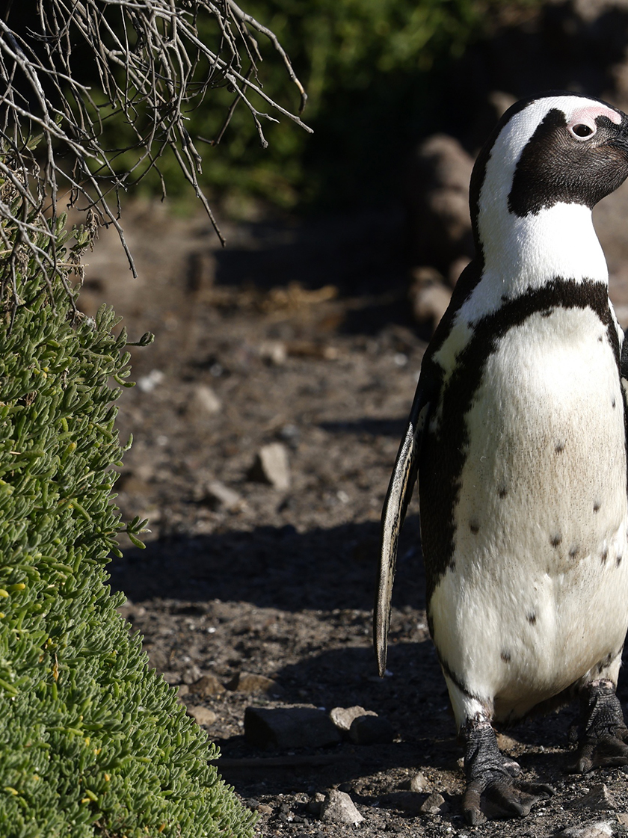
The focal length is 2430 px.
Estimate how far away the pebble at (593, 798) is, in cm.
724.2
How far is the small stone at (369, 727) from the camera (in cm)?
886.7
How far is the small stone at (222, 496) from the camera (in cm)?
1392.2
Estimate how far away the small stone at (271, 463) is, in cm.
1453.1
